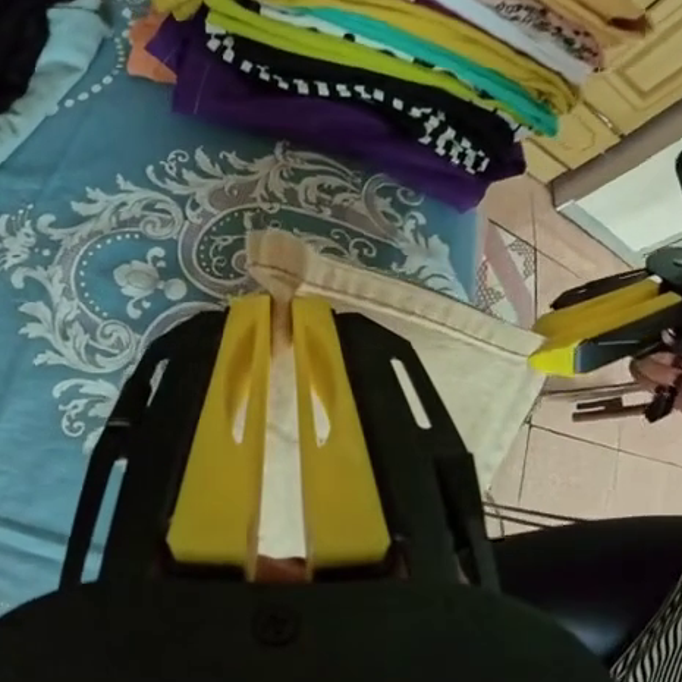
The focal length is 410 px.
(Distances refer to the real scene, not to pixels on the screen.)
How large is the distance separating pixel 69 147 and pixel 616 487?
235.7 cm

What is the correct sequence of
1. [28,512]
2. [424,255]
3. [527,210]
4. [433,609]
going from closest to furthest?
1. [433,609]
2. [28,512]
3. [424,255]
4. [527,210]

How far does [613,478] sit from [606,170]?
4.780 feet

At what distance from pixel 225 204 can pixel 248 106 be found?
126 mm

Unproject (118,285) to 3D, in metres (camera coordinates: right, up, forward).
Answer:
(-0.230, 0.057, 0.382)

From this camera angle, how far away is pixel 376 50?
400mm

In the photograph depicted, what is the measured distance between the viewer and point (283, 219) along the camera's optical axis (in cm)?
48.0

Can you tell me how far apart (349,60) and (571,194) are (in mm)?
1956

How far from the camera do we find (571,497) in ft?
5.149

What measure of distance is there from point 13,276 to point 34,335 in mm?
68

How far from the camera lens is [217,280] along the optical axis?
43.1 cm

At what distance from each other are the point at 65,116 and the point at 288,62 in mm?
281

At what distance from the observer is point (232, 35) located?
1.275 feet

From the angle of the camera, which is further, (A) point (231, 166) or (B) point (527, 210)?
(B) point (527, 210)

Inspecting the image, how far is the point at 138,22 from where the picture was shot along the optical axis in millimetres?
382

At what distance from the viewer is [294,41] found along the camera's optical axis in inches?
15.21

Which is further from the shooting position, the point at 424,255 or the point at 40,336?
the point at 424,255

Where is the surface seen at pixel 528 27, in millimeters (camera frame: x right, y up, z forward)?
(221, 334, 351)

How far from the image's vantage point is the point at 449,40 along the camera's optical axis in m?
0.375

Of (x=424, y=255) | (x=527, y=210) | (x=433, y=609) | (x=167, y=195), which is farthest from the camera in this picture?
(x=527, y=210)

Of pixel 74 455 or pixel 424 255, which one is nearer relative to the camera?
pixel 74 455

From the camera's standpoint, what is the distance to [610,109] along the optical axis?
4.881 ft

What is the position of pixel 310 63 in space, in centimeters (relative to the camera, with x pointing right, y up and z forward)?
(-2.6, 32.5, 41.8)
